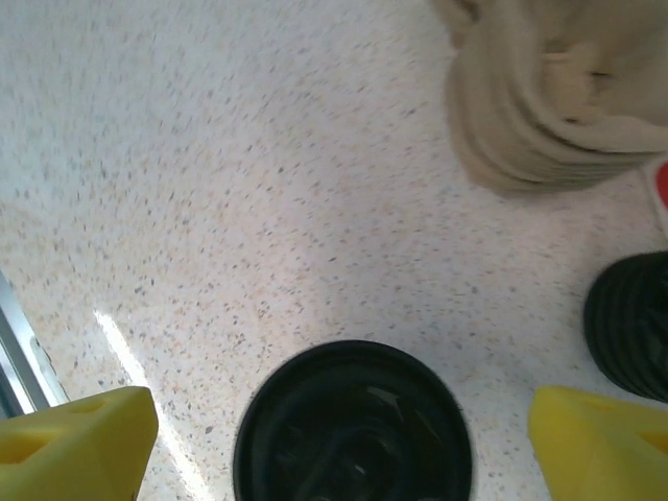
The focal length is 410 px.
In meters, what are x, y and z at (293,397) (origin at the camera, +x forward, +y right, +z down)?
(0.144, -0.015, 0.050)

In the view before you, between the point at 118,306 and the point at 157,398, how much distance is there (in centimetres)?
6.4

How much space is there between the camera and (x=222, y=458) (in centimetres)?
24.6

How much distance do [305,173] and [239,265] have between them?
7.8 centimetres

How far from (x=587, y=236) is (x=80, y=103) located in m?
0.37

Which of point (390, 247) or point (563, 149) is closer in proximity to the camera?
point (563, 149)

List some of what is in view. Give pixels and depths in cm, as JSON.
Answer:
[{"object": "black lid", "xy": [353, 423], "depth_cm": 13.9}]

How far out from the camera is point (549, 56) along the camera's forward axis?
9.10 inches

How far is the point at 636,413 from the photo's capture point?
7.3cm

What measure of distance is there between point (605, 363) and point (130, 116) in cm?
35.3

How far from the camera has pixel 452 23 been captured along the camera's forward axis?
0.881 feet

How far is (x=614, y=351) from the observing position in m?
0.23

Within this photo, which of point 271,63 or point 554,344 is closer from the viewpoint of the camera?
point 554,344

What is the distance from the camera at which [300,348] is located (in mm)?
261

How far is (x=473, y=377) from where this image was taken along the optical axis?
262 millimetres

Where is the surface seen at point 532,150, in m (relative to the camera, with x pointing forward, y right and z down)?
(0.197, 0.096, -0.050)

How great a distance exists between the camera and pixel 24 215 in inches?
10.72
